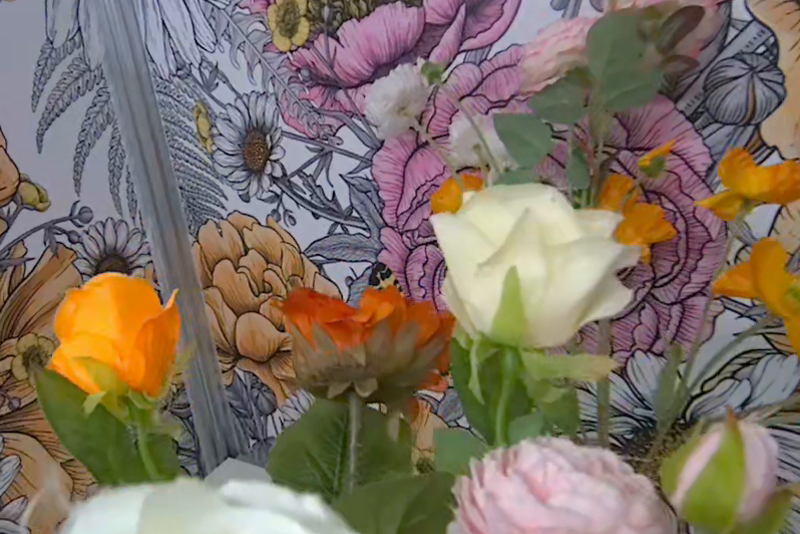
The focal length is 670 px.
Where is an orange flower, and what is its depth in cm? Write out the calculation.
Location: (115, 325)
Edges: (54, 327), (178, 342)
Span in the image = sqrt((178 - 54)^2 + (342 - 327)^2) = 125 px
Actual span: about 5.7 cm
Depth = focal length * actual span / span in the image = 670 * 5.7 / 125 = 30.6 cm
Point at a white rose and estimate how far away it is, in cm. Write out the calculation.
Location: (516, 229)
Edges: (445, 278), (636, 249)
Span in the image = sqrt((636 - 445)^2 + (278 - 249)^2) = 193 px
Actual span: about 7.0 cm
Depth = focal length * actual span / span in the image = 670 * 7.0 / 193 = 24.3 cm
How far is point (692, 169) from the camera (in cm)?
54.3
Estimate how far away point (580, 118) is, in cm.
49.3
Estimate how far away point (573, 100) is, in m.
0.486
